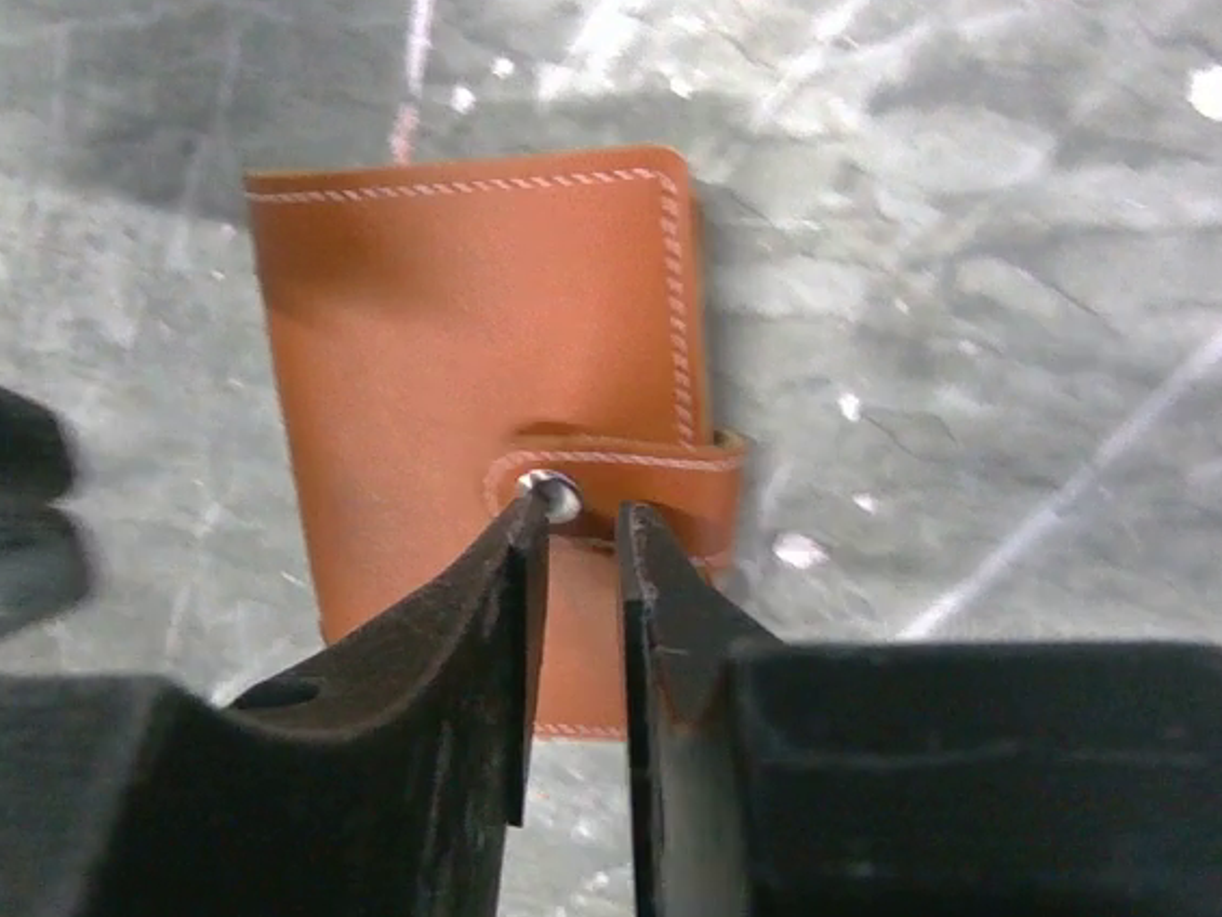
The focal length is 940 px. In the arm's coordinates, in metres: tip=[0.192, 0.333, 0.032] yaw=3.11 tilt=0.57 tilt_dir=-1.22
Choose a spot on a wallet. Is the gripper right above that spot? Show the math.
Wallet: at (483, 288)
Spot straight below the gripper: (588, 516)
Gap right in the image: about -0.016 m
Gap up in the image: about 0.037 m
Image right, in the arm's axes = (cos(yaw), sin(yaw)) = (cos(3.11), sin(3.11)) = (-1.000, 0.032)
Image up, in the arm's axes = (-sin(yaw), cos(yaw)) = (-0.032, -1.000)
Move = gap right * image right + gap up * image up = -0.016 * (-1.000, 0.032) + 0.037 * (-0.032, -1.000) = (0.015, -0.038) m
Goal = tip + move = (0.192, 0.333) + (0.015, -0.038) = (0.207, 0.295) m
Distance to move = sqrt(0.015^2 + (-0.038)^2) = 0.041 m
Lined up (within 0.02 m)? 0.041 >= 0.02, so no
